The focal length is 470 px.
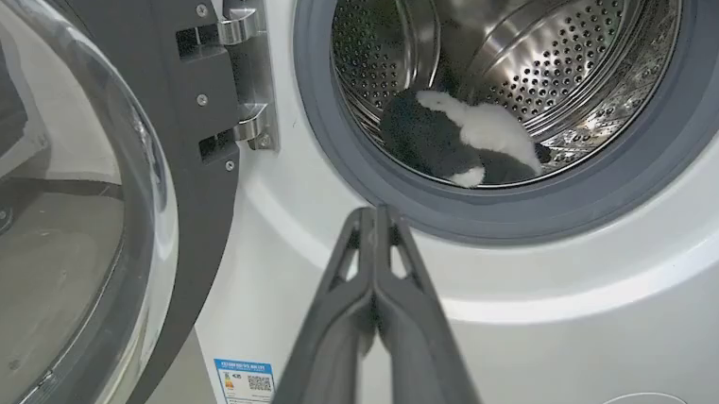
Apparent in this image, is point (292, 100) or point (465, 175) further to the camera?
point (465, 175)

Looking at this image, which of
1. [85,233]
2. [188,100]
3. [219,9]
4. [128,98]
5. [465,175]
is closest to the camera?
[128,98]

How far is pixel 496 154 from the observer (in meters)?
0.540

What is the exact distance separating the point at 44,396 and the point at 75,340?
0.112 feet

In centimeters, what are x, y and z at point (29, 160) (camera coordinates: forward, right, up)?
(21.6, -15.4, 1.9)

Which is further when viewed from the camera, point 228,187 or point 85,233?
point 228,187

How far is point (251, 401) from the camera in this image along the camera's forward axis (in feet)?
1.882

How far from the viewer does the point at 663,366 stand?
46.0 centimetres

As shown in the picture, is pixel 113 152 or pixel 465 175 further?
pixel 465 175

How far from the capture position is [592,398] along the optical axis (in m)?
0.499

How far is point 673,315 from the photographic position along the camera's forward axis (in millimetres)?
422

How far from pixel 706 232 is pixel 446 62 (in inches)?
15.22

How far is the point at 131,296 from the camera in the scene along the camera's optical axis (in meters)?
0.257

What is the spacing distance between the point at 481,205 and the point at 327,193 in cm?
15.7

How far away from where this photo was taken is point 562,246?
1.381ft

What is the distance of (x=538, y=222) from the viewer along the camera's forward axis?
41.5 centimetres

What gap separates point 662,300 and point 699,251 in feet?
0.181

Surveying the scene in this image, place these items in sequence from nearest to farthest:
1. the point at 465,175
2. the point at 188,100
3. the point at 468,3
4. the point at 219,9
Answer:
the point at 188,100
the point at 219,9
the point at 465,175
the point at 468,3

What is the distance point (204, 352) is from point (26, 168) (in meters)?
0.366

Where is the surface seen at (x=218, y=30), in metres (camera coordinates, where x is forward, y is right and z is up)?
(0.319, -0.099, 0.120)

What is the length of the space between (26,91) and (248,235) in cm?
25.8

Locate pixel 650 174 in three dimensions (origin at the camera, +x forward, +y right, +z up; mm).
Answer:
(373, 241, 23)

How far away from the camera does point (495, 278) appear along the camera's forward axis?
1.471 feet
